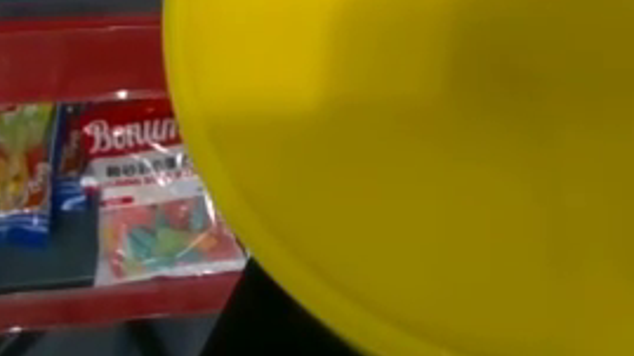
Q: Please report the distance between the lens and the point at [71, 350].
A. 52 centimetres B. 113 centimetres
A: B. 113 centimetres
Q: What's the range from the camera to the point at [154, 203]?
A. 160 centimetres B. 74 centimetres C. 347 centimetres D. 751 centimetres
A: B. 74 centimetres
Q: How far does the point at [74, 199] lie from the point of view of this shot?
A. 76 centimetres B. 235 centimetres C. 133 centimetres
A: A. 76 centimetres
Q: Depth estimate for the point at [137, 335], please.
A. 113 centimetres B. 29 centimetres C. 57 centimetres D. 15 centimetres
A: A. 113 centimetres
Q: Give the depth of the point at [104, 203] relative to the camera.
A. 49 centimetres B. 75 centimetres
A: B. 75 centimetres
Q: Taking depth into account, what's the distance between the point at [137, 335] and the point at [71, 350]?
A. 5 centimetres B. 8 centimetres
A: B. 8 centimetres
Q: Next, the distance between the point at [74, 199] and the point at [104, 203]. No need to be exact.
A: 3 centimetres.
